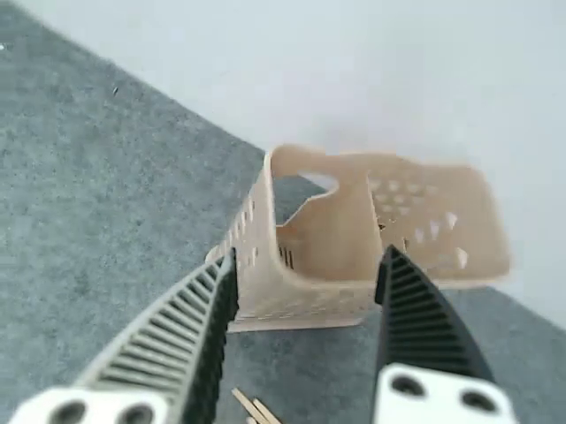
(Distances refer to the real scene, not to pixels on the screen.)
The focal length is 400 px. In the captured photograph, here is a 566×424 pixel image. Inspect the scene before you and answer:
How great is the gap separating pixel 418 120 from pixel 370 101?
0.135 ft

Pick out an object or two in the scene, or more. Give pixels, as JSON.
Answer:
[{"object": "basket", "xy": [327, 239]}]

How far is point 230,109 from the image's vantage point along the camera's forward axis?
0.390 m

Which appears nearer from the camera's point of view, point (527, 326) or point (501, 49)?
point (501, 49)

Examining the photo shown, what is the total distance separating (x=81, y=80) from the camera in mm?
370

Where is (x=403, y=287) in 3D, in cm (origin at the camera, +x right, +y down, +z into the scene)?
(3.3, 2.0, 11.0)

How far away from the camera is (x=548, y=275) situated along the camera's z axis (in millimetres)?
381

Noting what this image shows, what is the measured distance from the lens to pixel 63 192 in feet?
1.043

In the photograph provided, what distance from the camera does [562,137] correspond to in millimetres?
283

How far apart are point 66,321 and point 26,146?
14.9cm

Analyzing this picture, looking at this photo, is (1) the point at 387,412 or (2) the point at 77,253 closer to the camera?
(1) the point at 387,412

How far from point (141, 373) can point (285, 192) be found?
0.314 m

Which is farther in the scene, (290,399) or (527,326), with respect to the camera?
(527,326)

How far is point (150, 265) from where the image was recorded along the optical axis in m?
0.315

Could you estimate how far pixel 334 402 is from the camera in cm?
31.5

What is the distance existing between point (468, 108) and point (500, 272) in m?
0.130

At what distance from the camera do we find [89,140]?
0.346 metres

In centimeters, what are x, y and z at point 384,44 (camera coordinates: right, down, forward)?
(7.4, -12.2, 29.0)
